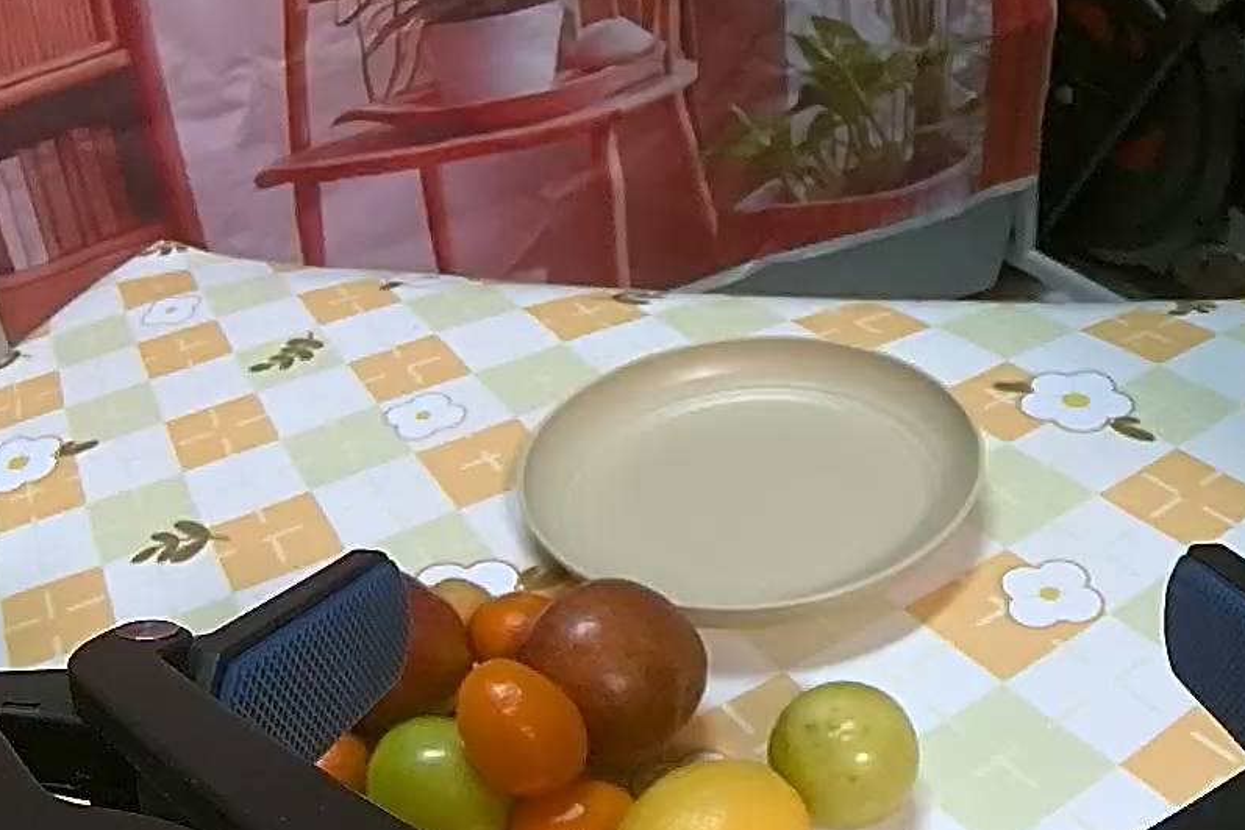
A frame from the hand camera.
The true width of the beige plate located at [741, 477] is 19.8 centimetres.
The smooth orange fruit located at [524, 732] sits 31.5 centimetres from the camera.
